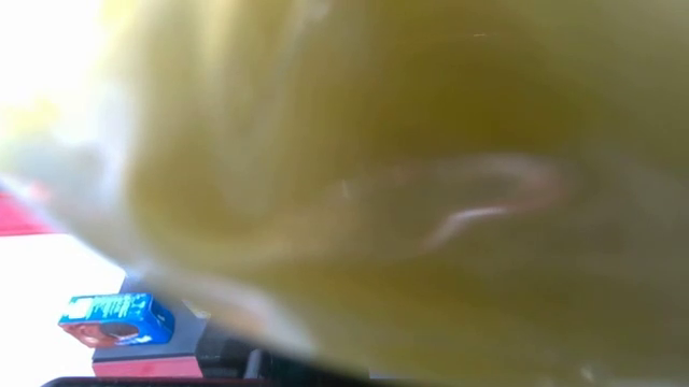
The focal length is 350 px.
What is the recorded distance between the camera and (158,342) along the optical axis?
0.605 m

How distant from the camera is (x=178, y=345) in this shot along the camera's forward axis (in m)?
0.603
